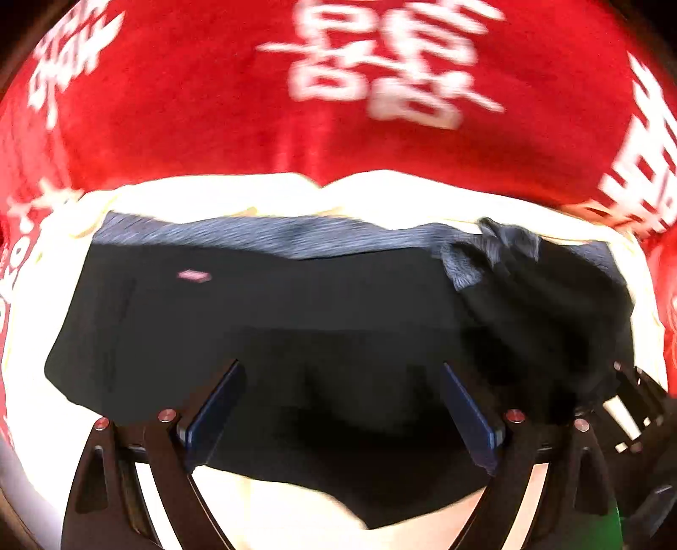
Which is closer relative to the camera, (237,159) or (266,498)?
(266,498)

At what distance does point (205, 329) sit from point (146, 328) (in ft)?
0.23

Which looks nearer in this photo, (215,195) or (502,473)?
(502,473)

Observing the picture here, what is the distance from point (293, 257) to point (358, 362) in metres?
0.10

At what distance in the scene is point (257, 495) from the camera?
0.15 meters

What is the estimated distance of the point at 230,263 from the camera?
0.683 ft

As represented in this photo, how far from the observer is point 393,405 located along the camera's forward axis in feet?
0.53

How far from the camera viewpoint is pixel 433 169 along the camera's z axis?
20.2 cm

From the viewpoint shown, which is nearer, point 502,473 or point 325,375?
point 502,473

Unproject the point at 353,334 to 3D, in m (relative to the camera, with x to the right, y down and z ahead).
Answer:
(0.010, 0.034, 0.188)

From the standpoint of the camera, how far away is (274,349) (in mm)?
183

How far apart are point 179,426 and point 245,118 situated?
212 millimetres

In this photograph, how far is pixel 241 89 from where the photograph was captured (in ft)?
0.48

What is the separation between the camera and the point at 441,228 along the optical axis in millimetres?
205

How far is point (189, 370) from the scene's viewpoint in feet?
0.59

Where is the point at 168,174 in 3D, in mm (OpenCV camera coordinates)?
(-180, -119, 213)

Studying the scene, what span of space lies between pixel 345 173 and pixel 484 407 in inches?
8.06

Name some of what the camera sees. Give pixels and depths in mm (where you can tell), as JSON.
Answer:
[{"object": "red bedspread", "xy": [202, 118]}, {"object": "black pants", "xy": [271, 321], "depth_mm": 192}, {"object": "grey-blue patterned waistband", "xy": [262, 237], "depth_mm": 203}]
